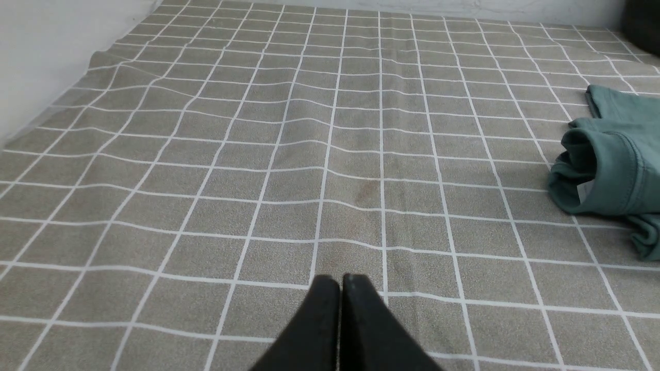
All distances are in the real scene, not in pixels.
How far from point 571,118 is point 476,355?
1.038 ft

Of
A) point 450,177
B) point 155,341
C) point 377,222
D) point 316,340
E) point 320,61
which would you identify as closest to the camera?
point 316,340

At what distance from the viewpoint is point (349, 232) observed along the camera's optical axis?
326 millimetres

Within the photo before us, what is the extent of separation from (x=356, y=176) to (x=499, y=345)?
0.564 ft

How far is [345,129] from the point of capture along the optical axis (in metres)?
0.439

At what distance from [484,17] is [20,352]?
27.72 inches

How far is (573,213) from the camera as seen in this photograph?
34.2 cm

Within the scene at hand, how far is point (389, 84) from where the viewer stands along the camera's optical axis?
51.5 cm

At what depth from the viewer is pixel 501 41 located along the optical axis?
24.82 inches

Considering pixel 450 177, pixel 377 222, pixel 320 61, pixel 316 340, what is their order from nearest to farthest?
pixel 316 340 → pixel 377 222 → pixel 450 177 → pixel 320 61

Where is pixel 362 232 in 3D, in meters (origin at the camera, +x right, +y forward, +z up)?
(0.021, 0.328, -0.029)

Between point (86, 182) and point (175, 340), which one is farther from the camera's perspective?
point (86, 182)

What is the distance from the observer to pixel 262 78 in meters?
0.517

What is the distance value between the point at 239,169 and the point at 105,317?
0.513 feet

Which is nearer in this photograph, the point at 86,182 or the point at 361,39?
the point at 86,182

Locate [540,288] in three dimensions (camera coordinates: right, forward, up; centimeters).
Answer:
(13.1, 29.6, -6.2)

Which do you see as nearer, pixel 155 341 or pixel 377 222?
pixel 155 341

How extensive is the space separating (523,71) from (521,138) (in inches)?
6.40

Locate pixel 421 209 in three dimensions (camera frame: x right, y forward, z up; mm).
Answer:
(67, 353, -14)

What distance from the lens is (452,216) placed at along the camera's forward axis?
0.348 metres

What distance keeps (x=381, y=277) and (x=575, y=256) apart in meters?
0.137

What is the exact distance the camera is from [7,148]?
393mm

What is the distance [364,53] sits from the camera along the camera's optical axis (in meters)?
0.582
